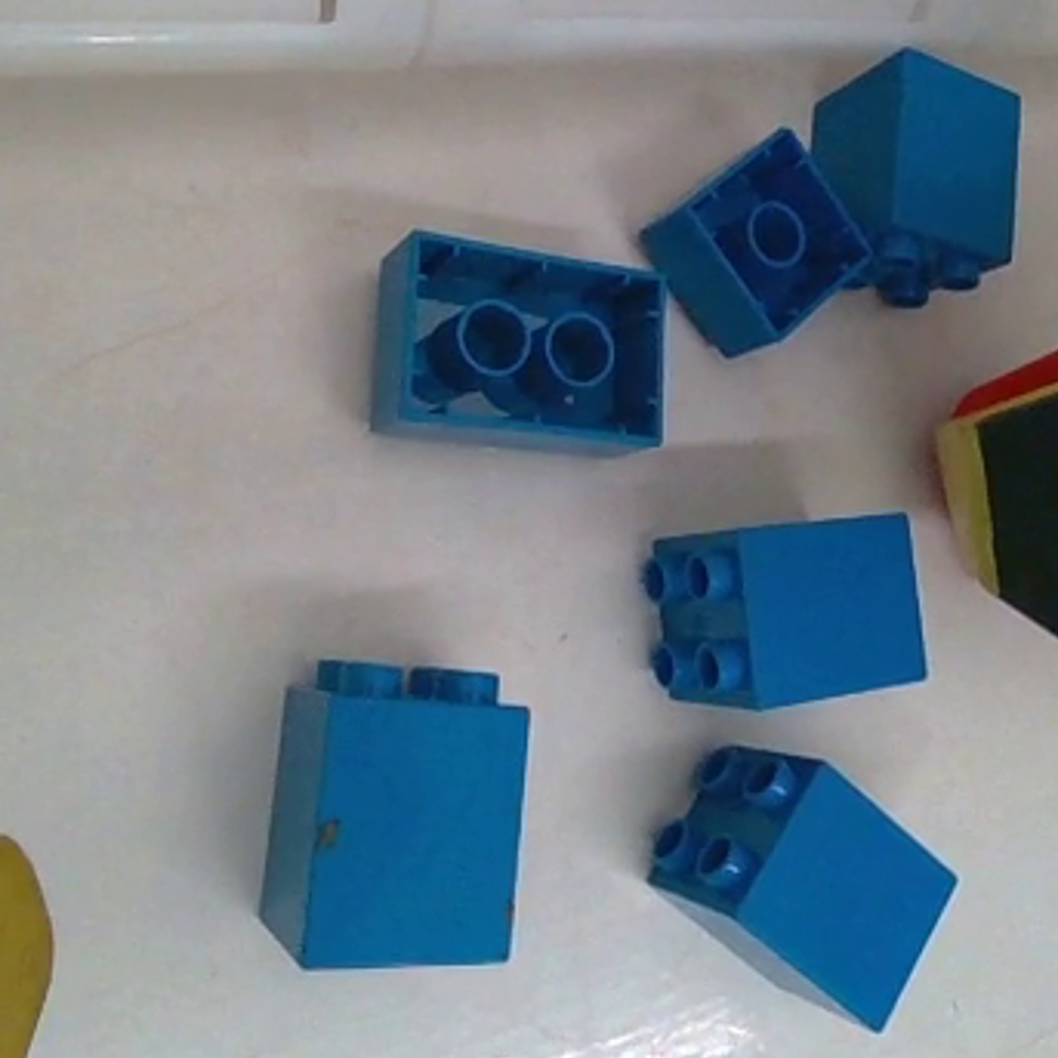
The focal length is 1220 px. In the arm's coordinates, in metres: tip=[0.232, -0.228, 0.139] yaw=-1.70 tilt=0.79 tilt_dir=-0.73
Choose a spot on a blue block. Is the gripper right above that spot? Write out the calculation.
Blue block: at (396, 818)
Going straight down, the gripper lands at: (328, 790)
Error right in the picture ≈ 0.010 m
Error up in the picture ≈ -0.004 m
Picture right, in the arm's axes = (cos(yaw), sin(yaw)) = (cos(-1.70), sin(-1.70)) = (-0.129, -0.992)
Picture up, in the arm's axes = (-sin(yaw), cos(yaw)) = (0.992, -0.129)
Move = error right × picture right + error up × picture up = 0.010 × (-0.129, -0.992) + (-0.004) × (0.992, -0.129) = (-0.005, -0.009) m
New position = tip + move = (0.232, -0.228) + (-0.005, -0.009) = (0.227, -0.237) m
Distance to move = √((-0.005)² + (-0.009)²) = 0.010 m
Lined up (within 0.02 m)? 0.010 < 0.02, so yes
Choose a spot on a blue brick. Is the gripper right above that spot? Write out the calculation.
Blue brick: at (507, 347)
Going straight down, the gripper lands at: (328, 790)
Error right in the picture ≈ 0.031 m
Error up in the picture ≈ 0.072 m
Picture right, in the arm's axes = (cos(yaw), sin(yaw)) = (cos(-1.70), sin(-1.70)) = (-0.129, -0.992)
Picture up, in the arm's axes = (-sin(yaw), cos(yaw)) = (0.992, -0.129)
Move = error right × picture right + error up × picture up = 0.031 × (-0.129, -0.992) + 0.072 × (0.992, -0.129) = (0.067, -0.040) m
New position = tip + move = (0.232, -0.228) + (0.067, -0.040) = (0.299, -0.268) m
Distance to move = √(0.067² + (-0.040)²) = 0.078 m
Lined up (within 0.02 m)? 0.078 ≥ 0.02, so no
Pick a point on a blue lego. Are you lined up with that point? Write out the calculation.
Blue lego: at (766, 245)
Going straight down, the gripper lands at: (328, 790)
Error right in the picture ≈ 0.087 m
Error up in the picture ≈ 0.099 m
Picture right, in the arm's axes = (cos(yaw), sin(yaw)) = (cos(-1.70), sin(-1.70)) = (-0.129, -0.992)
Picture up, in the arm's axes = (-sin(yaw), cos(yaw)) = (0.992, -0.129)
Move = error right × picture right + error up × picture up = 0.087 × (-0.129, -0.992) + 0.099 × (0.992, -0.129) = (0.087, -0.099) m
New position = tip + move = (0.232, -0.228) + (0.087, -0.099) = (0.319, -0.327) m
Distance to move = √(0.087² + (-0.099)²) = 0.132 m
Lined up (within 0.02 m)? 0.132 ≥ 0.02, so no
